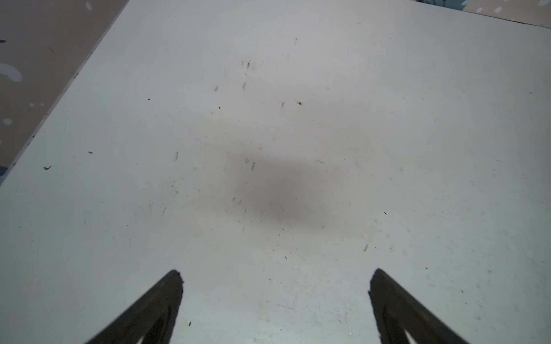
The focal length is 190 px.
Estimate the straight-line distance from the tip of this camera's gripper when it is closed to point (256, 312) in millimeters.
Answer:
135

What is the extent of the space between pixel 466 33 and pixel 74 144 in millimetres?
619

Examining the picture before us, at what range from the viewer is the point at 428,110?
0.913 ft

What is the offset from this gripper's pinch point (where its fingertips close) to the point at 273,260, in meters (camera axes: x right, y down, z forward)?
(0.000, 0.044, 0.118)

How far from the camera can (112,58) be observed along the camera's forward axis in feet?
0.95

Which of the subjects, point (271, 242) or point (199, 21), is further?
point (199, 21)

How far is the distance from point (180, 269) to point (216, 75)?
24.3cm

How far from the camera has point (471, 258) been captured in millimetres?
218

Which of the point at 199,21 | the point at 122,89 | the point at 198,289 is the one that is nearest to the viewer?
the point at 198,289

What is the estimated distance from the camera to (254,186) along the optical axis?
0.24 meters

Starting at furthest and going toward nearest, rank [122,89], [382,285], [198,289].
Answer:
[122,89], [198,289], [382,285]

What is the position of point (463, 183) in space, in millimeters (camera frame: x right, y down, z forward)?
(241, 18, 246)

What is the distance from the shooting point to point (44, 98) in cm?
30.6

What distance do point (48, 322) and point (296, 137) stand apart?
0.32 metres

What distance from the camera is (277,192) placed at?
0.24m

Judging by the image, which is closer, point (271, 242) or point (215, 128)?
point (271, 242)

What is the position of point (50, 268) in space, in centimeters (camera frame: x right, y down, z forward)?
(-23.6, 10.0, 20.4)

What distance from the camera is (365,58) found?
0.31 metres

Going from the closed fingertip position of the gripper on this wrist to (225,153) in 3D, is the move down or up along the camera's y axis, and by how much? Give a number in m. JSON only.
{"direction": "up", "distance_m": 0.068}

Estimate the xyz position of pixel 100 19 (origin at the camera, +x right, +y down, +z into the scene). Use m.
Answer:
(-0.321, -0.256, 0.356)

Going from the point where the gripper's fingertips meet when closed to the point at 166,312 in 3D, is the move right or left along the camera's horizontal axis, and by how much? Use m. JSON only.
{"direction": "left", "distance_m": 0.044}

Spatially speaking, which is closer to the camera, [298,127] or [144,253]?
[144,253]

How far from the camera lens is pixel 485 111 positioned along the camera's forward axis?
0.28 meters

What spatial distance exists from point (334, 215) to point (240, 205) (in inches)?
4.36

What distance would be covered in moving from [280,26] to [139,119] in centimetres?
25.8

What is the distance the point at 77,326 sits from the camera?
0.620 ft

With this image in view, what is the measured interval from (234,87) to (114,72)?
0.18 meters
